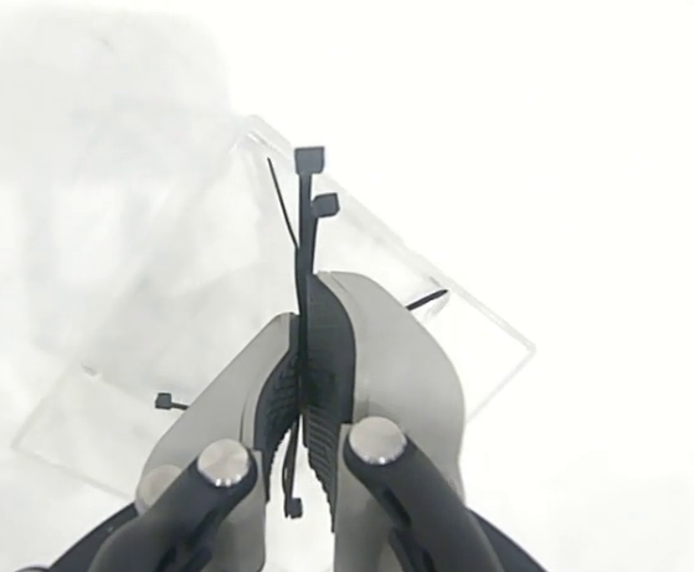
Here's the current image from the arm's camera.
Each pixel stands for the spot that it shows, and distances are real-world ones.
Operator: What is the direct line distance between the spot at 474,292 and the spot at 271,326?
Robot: 91 mm
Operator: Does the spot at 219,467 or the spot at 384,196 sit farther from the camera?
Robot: the spot at 384,196
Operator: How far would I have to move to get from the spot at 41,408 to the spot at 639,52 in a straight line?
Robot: 210 mm
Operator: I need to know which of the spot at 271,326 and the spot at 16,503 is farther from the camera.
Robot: the spot at 16,503
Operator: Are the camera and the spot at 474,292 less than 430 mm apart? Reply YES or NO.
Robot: YES
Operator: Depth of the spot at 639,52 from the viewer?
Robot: 174 mm
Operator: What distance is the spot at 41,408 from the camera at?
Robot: 163 mm
